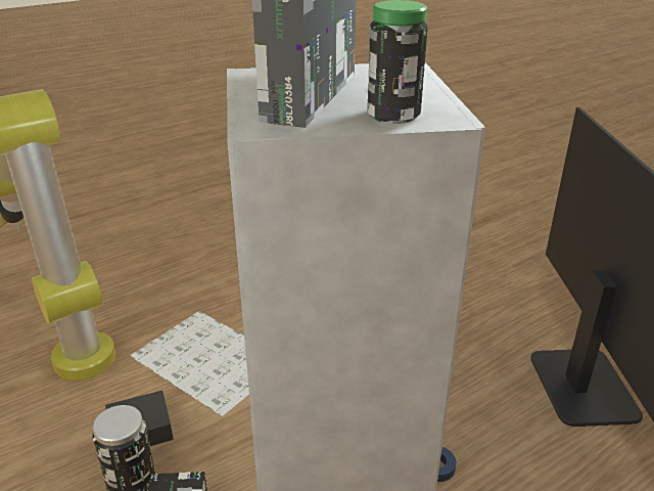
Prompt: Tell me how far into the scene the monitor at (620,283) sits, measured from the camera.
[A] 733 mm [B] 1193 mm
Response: B

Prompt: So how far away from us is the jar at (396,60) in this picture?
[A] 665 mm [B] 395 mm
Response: A

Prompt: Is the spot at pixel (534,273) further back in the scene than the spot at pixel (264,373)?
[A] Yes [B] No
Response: A

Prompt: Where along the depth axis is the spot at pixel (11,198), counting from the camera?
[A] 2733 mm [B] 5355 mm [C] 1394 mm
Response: C

